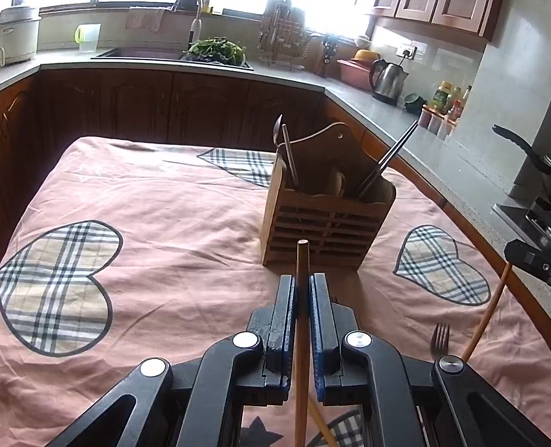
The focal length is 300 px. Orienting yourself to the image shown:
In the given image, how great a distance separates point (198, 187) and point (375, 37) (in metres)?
1.981

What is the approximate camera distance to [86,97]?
109.4cm

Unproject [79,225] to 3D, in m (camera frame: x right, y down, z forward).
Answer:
(-0.271, 0.007, 0.351)

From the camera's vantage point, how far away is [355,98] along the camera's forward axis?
1286 mm

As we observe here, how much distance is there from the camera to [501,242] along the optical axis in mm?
484

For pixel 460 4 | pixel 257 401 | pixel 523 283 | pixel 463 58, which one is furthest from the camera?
pixel 463 58

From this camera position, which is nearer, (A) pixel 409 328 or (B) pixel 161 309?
(B) pixel 161 309

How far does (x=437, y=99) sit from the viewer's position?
121.7 centimetres

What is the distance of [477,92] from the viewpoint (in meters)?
0.817

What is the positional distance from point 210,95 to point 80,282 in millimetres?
1155

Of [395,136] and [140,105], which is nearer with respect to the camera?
[395,136]

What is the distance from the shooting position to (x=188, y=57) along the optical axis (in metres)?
1.282

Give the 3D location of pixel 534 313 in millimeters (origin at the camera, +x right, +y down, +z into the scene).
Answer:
(473, 179, 385)

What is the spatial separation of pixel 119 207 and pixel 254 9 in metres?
1.816

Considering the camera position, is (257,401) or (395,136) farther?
(395,136)

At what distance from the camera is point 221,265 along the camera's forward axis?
1.217ft

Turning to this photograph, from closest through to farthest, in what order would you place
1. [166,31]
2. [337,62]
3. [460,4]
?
[460,4]
[166,31]
[337,62]

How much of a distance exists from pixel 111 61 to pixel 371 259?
1298 mm

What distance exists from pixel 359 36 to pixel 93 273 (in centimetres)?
210.8

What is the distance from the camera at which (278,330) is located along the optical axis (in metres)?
0.082

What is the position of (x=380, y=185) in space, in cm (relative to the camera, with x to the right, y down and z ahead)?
(13.6, -4.9, 37.0)

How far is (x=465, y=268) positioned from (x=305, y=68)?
1.540 metres

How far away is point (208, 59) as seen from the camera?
1.279 m
